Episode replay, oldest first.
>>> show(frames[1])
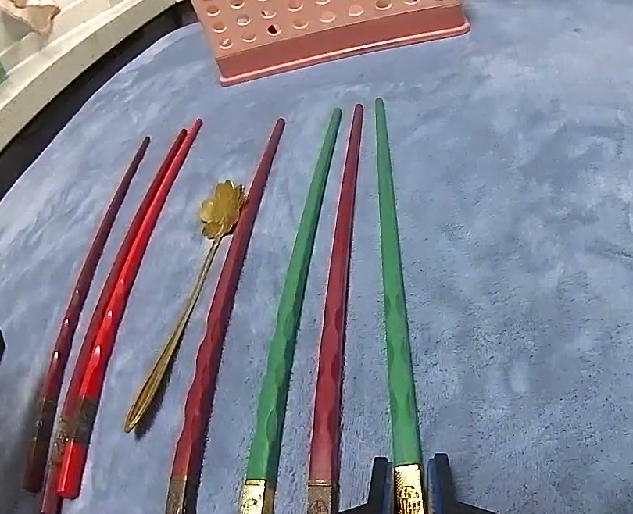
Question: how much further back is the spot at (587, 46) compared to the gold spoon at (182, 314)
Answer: Close to 2.7 inches.

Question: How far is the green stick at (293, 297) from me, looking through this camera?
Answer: It's about 6.8 inches away.

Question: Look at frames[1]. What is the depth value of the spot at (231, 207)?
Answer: Looks like 8.5 inches.

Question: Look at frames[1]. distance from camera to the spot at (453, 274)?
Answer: 6.3 inches, roughly.

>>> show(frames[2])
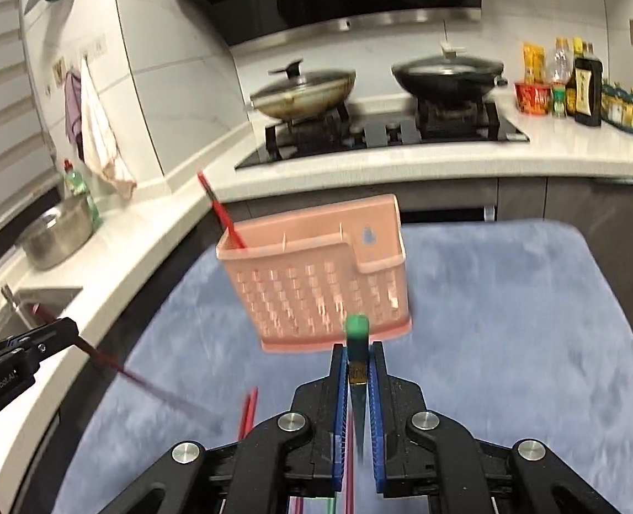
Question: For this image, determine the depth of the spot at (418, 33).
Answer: It's about 38.0 inches away.

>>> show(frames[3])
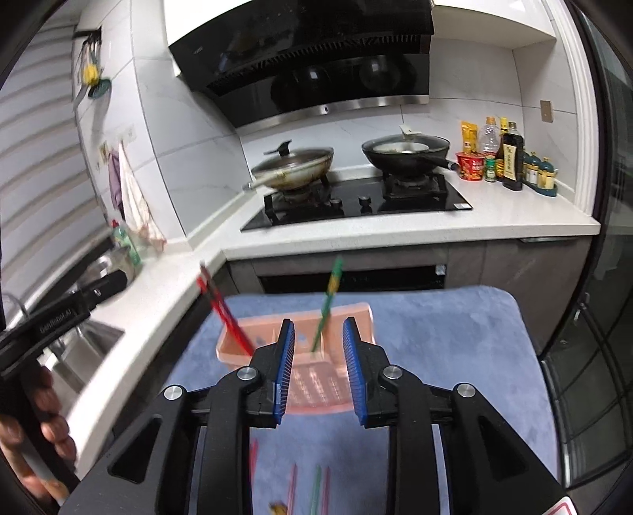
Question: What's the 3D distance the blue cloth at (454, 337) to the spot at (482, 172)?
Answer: 31.9 inches

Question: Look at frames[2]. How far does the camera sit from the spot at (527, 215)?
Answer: 26.8 inches, roughly.

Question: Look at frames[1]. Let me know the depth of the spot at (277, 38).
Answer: 12.7 inches from the camera.

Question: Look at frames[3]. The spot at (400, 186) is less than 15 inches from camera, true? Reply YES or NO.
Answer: NO

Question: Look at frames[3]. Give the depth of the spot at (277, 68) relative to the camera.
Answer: It's about 27.6 inches away.

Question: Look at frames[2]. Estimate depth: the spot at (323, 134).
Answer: About 37.9 inches from the camera.

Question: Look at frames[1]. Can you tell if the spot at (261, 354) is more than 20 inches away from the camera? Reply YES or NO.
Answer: NO

